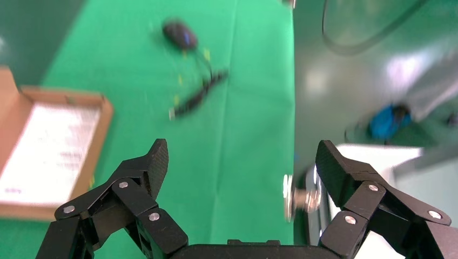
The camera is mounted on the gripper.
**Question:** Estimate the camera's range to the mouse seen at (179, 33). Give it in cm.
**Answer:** About 58.1 cm.

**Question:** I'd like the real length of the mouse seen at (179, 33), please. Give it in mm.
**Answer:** Roughly 93 mm at its longest.

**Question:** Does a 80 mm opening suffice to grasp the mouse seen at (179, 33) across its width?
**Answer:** yep

